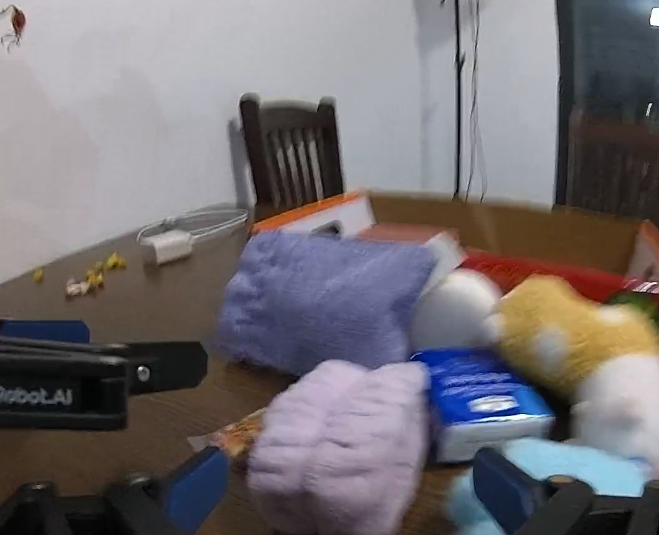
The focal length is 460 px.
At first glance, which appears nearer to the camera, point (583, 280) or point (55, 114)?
point (583, 280)

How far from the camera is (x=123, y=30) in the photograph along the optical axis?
69.7 cm

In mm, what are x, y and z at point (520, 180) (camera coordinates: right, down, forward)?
(806, -394, 1848)

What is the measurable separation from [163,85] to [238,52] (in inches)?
9.39

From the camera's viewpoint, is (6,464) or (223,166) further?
(223,166)

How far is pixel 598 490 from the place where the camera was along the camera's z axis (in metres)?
0.126

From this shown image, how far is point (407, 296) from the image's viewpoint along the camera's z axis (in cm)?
23.3

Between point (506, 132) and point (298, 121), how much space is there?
42.47 inches

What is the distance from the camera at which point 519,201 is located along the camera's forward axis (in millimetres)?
1871

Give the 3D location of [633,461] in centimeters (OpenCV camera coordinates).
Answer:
(12.3, 7.3, 14.4)

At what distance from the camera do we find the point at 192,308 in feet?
1.337

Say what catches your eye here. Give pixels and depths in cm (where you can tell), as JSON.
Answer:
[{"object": "light blue plush", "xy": [548, 468]}, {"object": "lilac plush", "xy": [337, 449], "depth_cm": 15.7}, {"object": "blue tissue pack", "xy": [481, 400], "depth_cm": 20.3}, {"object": "purple cushion", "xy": [312, 301], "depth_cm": 25.5}]

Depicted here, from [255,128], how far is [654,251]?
31.68 inches

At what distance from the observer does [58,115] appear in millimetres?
624

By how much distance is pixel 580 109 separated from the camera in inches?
68.12

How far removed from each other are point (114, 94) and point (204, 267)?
43.0 centimetres

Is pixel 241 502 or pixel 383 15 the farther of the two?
pixel 383 15

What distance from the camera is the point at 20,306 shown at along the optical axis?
0.462m
